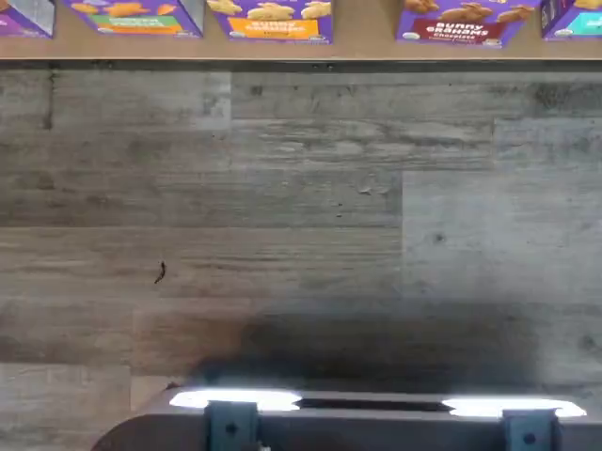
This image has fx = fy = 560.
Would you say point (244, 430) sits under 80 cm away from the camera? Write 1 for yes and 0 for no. 1
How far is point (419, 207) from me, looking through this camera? It's 80.3 cm away.
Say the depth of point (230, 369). Somewhere near 81.2 cm.
